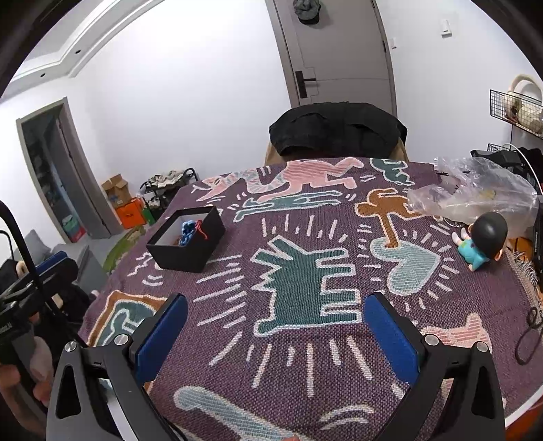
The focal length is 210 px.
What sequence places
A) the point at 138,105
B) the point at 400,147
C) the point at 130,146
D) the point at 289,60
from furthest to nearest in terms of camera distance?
the point at 130,146 > the point at 138,105 > the point at 289,60 > the point at 400,147

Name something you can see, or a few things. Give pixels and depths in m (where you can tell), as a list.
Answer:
- patterned cloth (306, 358): 0.183 m
- black garment (337, 130): 0.667 m
- small doll (482, 242)
- clear plastic bag (478, 193)
- blue chain bracelet (188, 230)

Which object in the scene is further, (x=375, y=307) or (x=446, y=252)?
(x=446, y=252)

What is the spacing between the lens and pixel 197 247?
327 millimetres

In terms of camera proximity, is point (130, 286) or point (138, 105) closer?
point (130, 286)

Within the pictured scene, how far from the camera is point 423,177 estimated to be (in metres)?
0.422

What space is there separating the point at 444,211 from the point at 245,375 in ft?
1.187

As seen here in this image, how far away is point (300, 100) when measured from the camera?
4.890 feet

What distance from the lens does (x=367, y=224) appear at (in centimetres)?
33.9

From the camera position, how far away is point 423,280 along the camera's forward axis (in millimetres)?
217

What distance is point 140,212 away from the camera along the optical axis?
7.297ft

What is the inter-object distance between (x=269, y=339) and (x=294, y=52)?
178.2 centimetres

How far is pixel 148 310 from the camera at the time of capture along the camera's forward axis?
0.890 feet

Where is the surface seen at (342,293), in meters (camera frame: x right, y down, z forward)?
(0.088, 0.090, 0.243)

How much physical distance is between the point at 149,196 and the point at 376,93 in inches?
93.42

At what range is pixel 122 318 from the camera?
0.875ft

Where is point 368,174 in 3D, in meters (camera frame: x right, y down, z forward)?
(0.238, -0.116, 0.479)

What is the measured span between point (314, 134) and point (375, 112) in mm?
247
